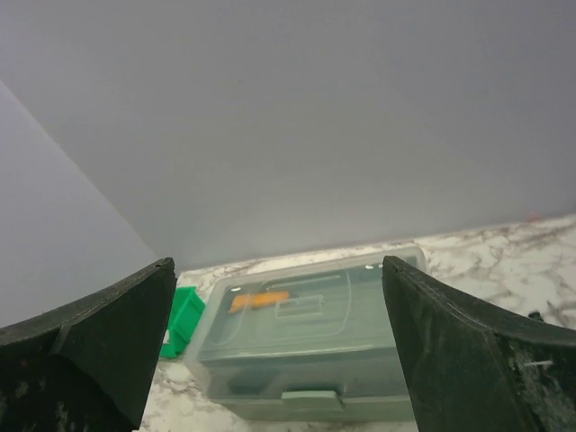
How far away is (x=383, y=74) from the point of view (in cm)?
65.2

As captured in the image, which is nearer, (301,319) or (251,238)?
(301,319)

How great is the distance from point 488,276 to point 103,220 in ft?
3.329

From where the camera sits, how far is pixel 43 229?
87.9 centimetres

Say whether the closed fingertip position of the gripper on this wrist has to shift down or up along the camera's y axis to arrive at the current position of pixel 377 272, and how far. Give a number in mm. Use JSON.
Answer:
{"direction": "down", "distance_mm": 67}

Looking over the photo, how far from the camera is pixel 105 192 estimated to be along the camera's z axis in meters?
1.036

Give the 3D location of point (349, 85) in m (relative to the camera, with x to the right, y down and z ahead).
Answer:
(0.113, -0.257, 0.678)

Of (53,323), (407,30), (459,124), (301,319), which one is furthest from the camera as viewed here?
(459,124)

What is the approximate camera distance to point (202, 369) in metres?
0.584

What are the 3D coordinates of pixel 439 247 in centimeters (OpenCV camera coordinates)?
(34.9, 6.9, 82.4)

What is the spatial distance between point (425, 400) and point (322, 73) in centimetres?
66.4

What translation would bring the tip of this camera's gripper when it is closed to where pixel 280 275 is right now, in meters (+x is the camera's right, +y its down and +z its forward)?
(-0.014, 0.087, 0.508)

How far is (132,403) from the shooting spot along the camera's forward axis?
10.8 cm

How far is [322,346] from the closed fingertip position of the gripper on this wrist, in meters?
0.391

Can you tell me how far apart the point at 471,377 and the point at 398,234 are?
0.850 m

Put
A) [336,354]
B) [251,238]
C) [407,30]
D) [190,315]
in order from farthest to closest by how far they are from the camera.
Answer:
[251,238]
[190,315]
[407,30]
[336,354]

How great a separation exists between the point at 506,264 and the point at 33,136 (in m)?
1.161

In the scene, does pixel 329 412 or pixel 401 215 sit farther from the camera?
pixel 401 215

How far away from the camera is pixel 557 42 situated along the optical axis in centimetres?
56.1

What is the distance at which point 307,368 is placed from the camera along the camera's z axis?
515mm

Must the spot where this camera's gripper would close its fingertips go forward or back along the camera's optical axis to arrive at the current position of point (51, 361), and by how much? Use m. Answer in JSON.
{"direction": "back", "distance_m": 0.076}

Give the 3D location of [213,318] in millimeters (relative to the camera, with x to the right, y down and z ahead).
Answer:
(-143, 185, 655)

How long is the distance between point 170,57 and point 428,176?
60.3 centimetres

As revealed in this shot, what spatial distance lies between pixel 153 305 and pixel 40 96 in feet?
3.252

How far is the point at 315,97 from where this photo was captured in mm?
709

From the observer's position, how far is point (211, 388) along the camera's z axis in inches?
23.96

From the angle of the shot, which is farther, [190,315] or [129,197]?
[129,197]
